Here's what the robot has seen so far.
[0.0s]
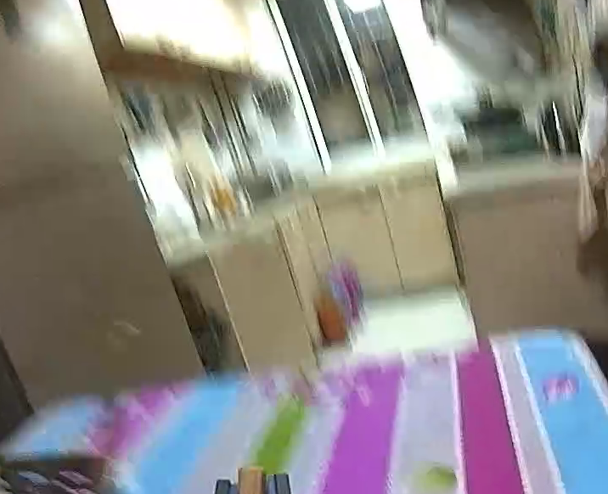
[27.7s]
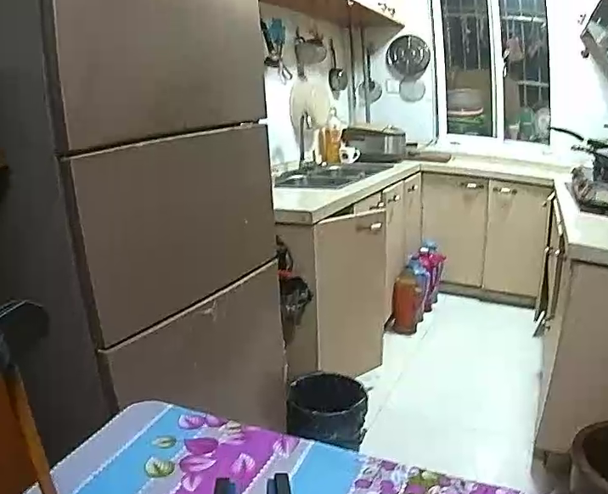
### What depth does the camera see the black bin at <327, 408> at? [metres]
~1.70 m.

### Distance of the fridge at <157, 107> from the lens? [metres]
~0.92 m.

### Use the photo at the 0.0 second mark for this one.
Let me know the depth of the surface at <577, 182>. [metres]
~1.38 m.

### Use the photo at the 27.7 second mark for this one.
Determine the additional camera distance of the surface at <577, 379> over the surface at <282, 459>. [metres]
~0.82 m.

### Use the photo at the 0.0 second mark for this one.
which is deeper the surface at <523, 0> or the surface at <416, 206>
The surface at <416, 206>.

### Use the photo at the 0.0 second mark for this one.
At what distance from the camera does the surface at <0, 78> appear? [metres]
~0.94 m.

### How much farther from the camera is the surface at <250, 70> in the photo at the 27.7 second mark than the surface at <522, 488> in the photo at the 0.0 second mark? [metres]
0.85 m.

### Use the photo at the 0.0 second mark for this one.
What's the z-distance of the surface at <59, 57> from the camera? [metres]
~1.12 m.

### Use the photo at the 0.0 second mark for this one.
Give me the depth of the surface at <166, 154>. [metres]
~2.70 m.

